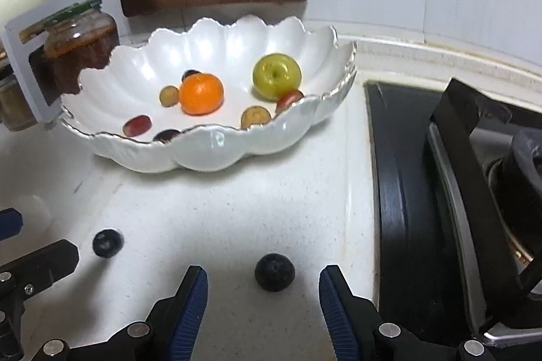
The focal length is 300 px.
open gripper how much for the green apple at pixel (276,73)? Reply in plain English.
Somewhere near 0.047 meters.

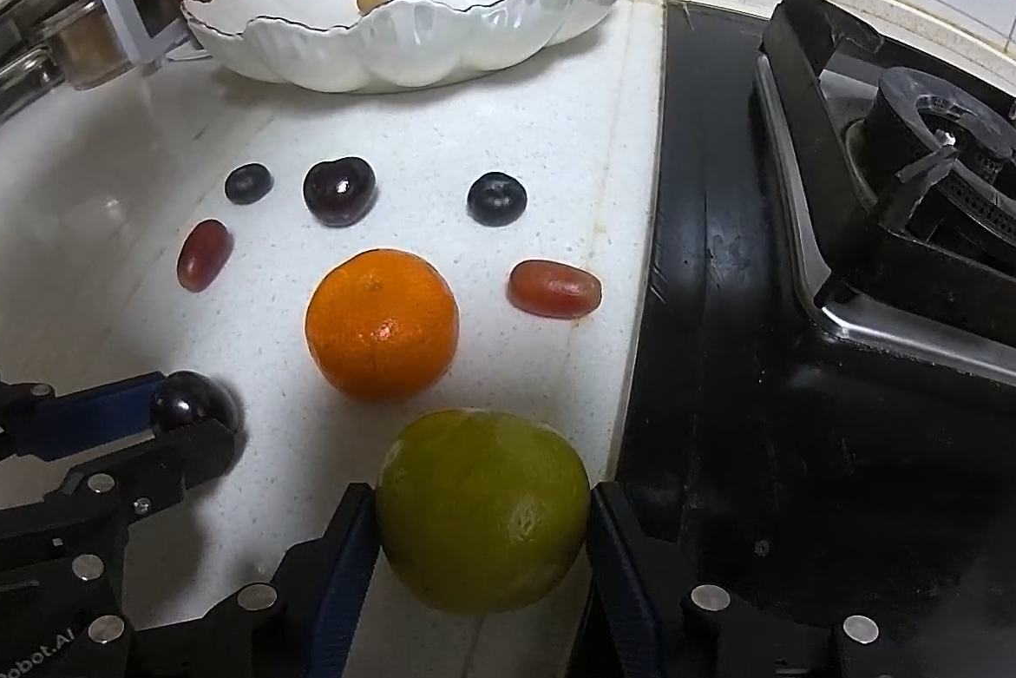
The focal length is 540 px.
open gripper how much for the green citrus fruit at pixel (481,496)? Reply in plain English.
Somewhere near 0.044 meters.

